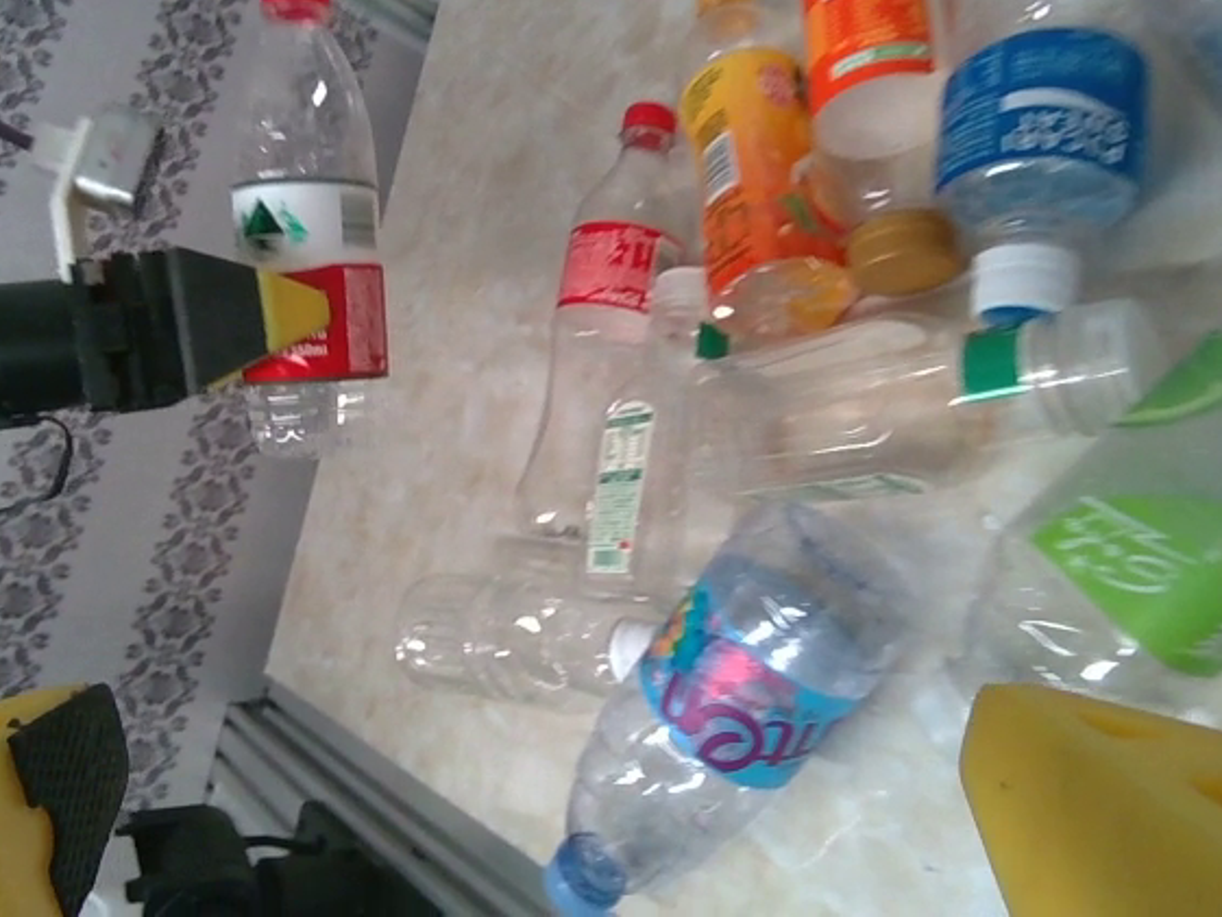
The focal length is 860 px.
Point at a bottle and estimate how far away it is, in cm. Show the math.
Location: (787, 632)
Edges: (637, 671), (788, 783)
Span in pixels = sqrt((788 - 637)^2 + (783 - 671)^2) = 188 px
Actual span ≈ 6.4 cm
Depth = focal length * actual span / span in pixels = 860 * 6.4 / 188 = 29.3 cm
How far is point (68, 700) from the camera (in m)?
0.084
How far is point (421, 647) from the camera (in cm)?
44.7
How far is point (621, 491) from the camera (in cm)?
37.0
